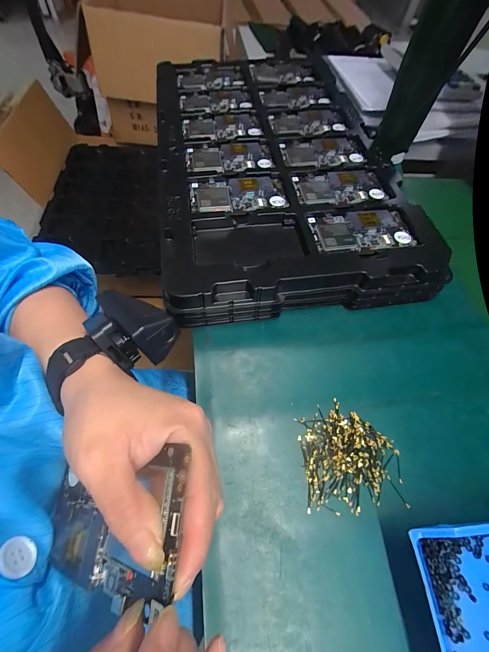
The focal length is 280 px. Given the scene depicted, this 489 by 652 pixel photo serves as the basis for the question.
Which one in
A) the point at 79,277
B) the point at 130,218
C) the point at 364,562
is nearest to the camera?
the point at 364,562

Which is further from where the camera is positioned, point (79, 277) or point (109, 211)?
point (109, 211)

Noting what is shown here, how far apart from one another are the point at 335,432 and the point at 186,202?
0.321 metres

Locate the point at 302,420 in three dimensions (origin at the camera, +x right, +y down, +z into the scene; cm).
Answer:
(5.6, 9.2, 27.4)

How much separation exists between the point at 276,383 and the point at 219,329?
0.292 feet

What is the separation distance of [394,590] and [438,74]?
22.94 inches

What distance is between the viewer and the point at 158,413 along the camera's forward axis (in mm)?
144

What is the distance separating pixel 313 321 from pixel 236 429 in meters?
0.151

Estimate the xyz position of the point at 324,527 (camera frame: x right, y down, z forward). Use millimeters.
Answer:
(66, 167, 234)

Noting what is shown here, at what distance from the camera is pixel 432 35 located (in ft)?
1.158

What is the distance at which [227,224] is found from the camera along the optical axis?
0.357 metres

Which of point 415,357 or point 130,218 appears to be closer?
point 415,357

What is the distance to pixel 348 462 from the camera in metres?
0.257

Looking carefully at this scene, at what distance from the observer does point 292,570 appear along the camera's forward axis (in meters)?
0.220

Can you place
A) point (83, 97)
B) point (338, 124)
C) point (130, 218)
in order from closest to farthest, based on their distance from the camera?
point (338, 124), point (130, 218), point (83, 97)

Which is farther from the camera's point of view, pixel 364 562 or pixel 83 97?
pixel 83 97

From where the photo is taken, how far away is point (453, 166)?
0.626 meters

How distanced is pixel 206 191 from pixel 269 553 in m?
0.399

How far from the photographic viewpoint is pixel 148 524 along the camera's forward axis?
11.9 cm

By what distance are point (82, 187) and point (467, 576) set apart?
1.109 metres

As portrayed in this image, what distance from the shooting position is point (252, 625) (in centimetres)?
20.4

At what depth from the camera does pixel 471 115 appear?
0.555m

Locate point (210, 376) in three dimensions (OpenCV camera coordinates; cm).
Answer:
(-3.6, 5.2, 29.3)
